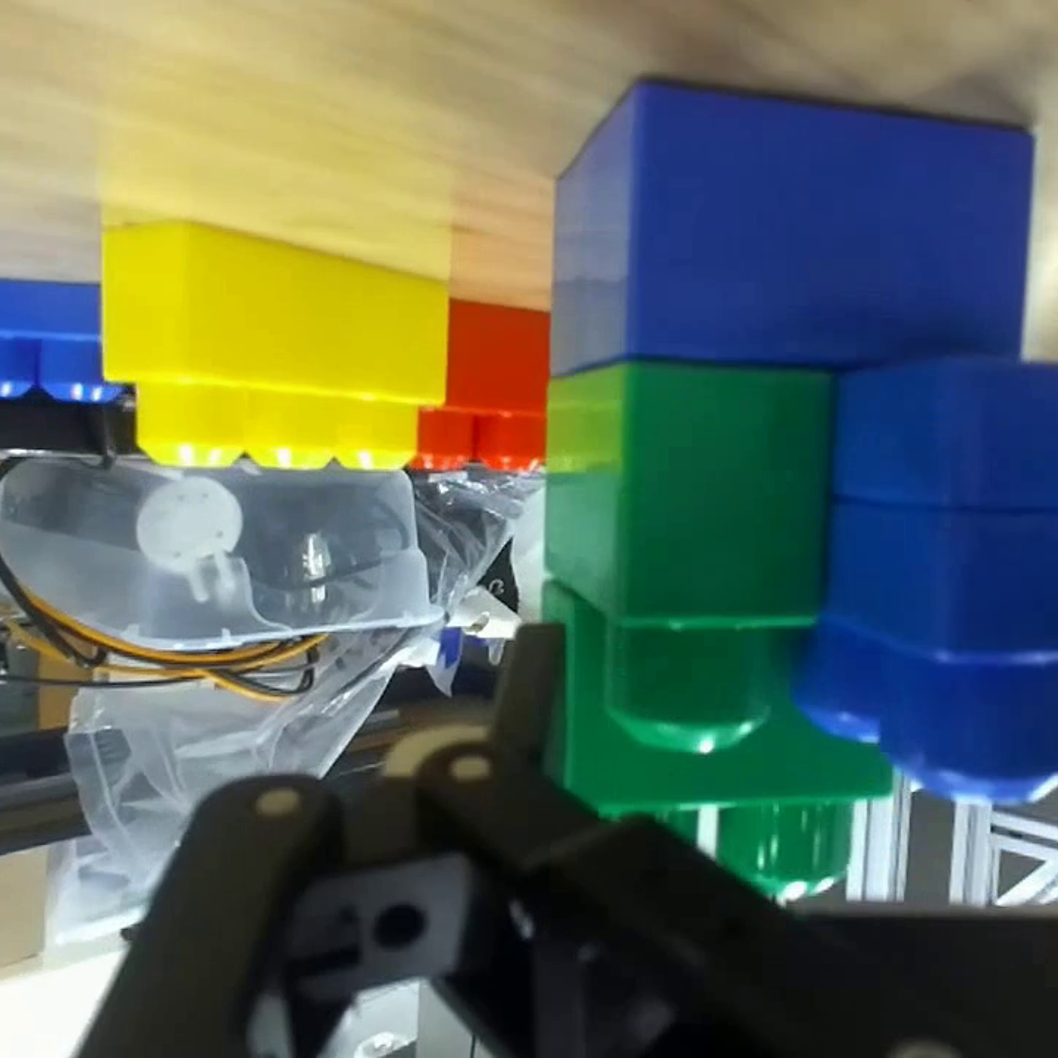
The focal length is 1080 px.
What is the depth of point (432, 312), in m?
0.338
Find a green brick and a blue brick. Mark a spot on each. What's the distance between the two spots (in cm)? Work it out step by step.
Green brick: at (691, 445), depth ~ 15.4 cm
Blue brick: at (795, 232), depth ~ 15.6 cm
Difference across the image ~ 3.5 cm
Depth difference = 15.6 - 15.4 = 0.2 cm
Total distance = sqrt(difference across the image**2 + depth difference**2) = sqrt(3.5**2 + 0.2**2) = 3.5 cm
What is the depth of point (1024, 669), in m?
0.138
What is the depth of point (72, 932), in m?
1.322
